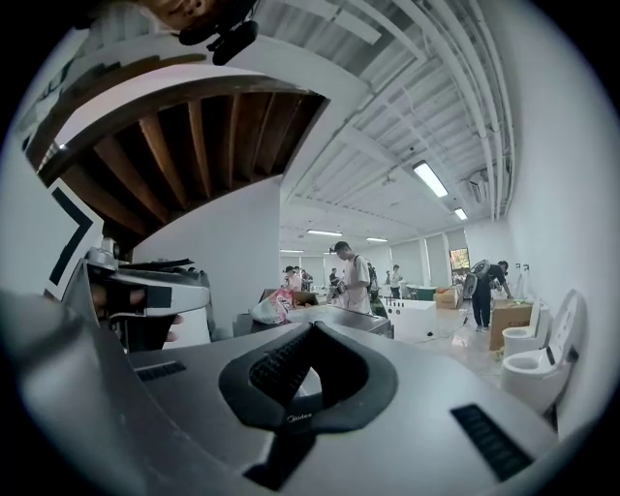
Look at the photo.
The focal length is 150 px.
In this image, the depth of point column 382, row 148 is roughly 163.2 centimetres.
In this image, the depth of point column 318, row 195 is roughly 295.5 centimetres.
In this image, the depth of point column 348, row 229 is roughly 479.1 centimetres.
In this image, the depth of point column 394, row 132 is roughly 139.8 centimetres.
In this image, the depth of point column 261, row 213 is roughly 193.4 centimetres.
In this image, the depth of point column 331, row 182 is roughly 253.4 centimetres.
